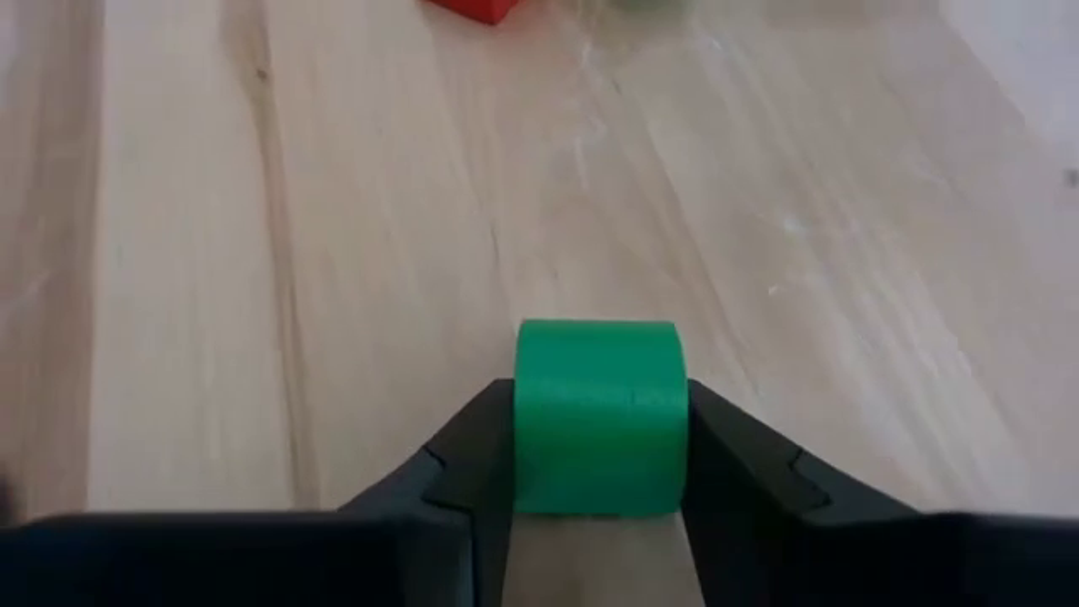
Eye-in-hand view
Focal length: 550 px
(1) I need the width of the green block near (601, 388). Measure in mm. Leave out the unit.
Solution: 28
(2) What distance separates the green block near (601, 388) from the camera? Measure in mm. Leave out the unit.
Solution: 90
